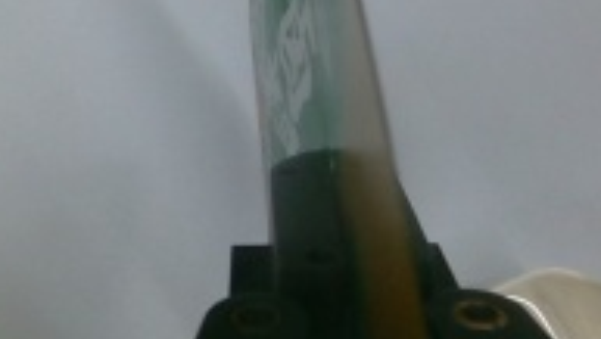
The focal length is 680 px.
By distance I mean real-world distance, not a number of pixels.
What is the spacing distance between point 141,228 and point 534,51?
0.213 metres

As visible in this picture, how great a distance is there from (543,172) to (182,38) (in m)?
0.190

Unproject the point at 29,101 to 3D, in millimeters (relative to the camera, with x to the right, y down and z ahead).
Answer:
(-139, -35, 341)

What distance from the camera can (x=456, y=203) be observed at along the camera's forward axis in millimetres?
332

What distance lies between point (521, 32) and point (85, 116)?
222mm

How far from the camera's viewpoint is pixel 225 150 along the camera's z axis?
336mm

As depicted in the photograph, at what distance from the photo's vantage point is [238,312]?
0.077 m

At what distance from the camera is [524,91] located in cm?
33.7

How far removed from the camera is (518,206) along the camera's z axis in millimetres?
331

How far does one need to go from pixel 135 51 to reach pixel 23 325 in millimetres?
148

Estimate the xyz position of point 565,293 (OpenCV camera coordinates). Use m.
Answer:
(0.108, 0.051, 0.283)

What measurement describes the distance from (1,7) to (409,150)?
224 mm

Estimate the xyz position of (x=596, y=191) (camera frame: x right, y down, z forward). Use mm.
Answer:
(141, 10, 331)

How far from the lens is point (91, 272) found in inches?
13.04

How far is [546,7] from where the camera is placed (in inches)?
13.42

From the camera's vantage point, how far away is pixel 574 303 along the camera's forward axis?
285 mm

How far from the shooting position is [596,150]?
33.3 cm

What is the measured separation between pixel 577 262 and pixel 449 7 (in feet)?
0.454
